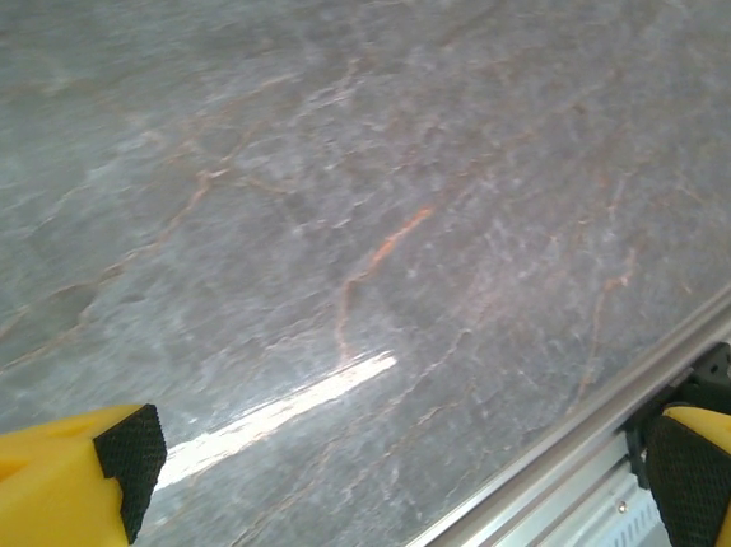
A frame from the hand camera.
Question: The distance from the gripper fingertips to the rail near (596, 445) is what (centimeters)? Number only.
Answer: 39.2

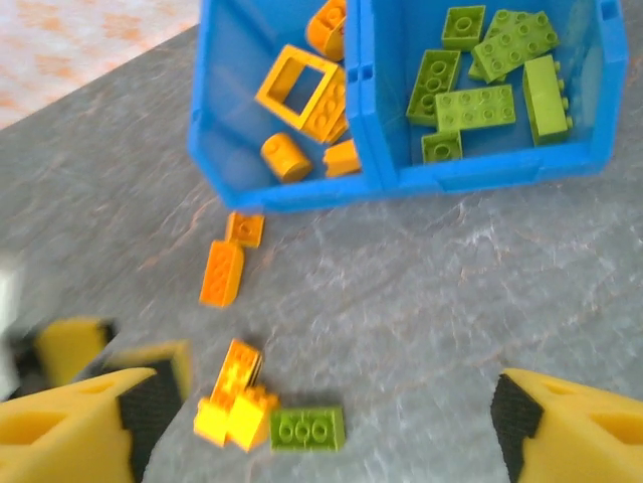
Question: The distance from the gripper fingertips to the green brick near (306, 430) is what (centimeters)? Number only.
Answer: 28.0

